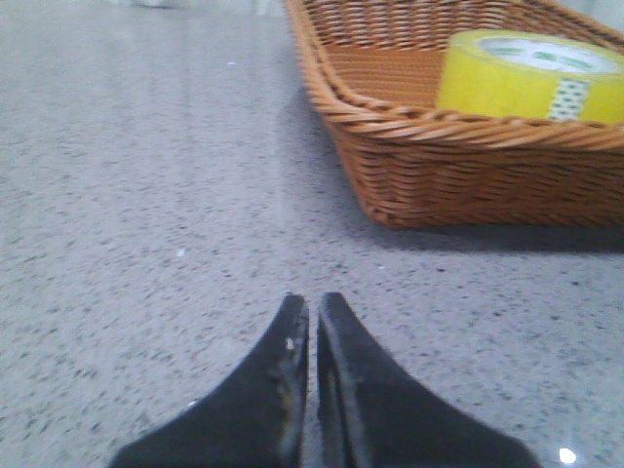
Looking at this photo, what's the depth of the spot at (133, 306), in m?

about 0.180 metres

At what distance from the camera does the spot at (104, 315) appear, in m?

about 0.176 metres

How far apart, point to point, are the spot at (104, 315) and the spot at (35, 116), in m?

about 0.192 metres

Distance of the spot at (61, 93) from camera < 0.2 metres? True or false?

false

How much extra distance from the camera does the spot at (35, 116) have compared with the spot at (534, 314), in m?

about 0.113 metres

